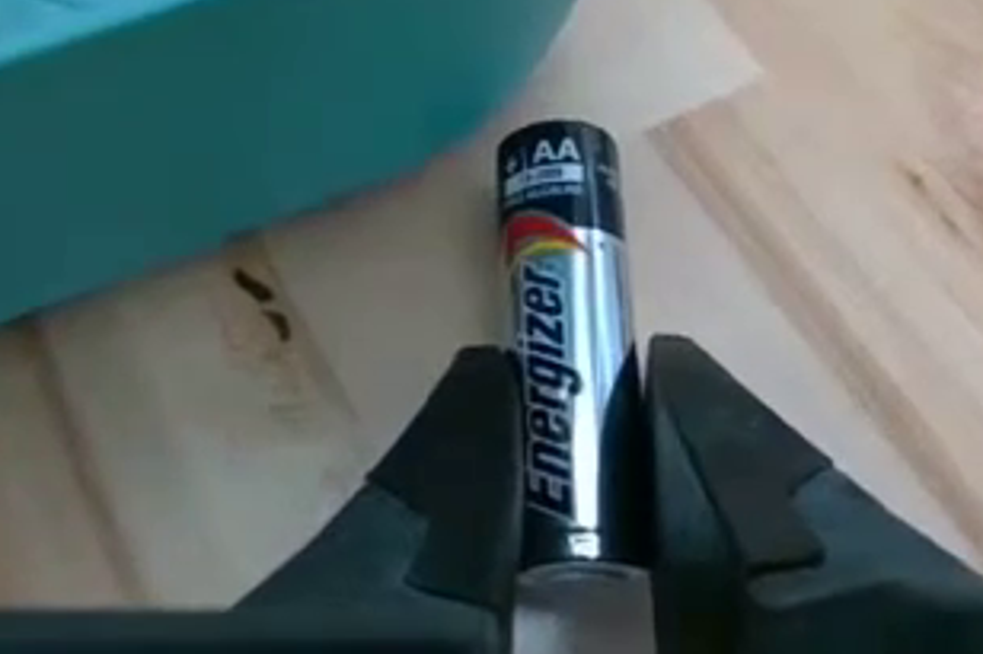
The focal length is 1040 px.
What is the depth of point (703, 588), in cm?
6.9
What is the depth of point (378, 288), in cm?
11.6
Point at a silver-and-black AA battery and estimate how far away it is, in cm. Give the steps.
Location: (560, 250)
Endpoints: (511, 350), (632, 341)
Span in pixels = √((632 - 511)² + (350 - 341)²) = 121 px
Actual span ≈ 1.2 cm
Depth = focal length · actual span / span in pixels = 1040 · 1.2 / 121 = 10.3 cm
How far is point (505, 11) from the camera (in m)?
0.089
